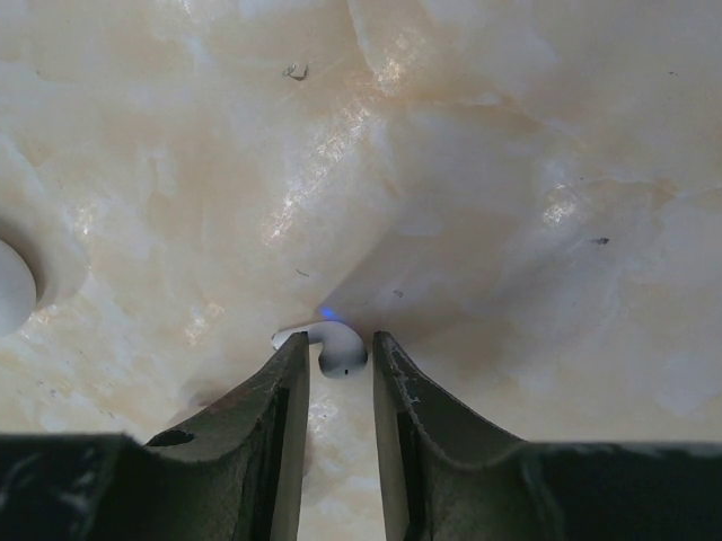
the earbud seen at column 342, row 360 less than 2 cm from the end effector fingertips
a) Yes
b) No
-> a
